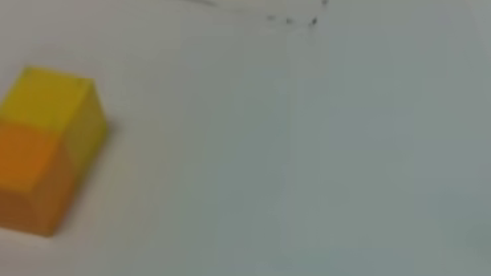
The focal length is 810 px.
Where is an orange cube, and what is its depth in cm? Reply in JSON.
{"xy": [17, 174], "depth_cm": 41.6}
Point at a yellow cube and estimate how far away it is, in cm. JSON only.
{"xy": [59, 104], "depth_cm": 44.5}
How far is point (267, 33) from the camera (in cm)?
55.0
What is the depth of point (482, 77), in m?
0.53
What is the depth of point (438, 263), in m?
0.43
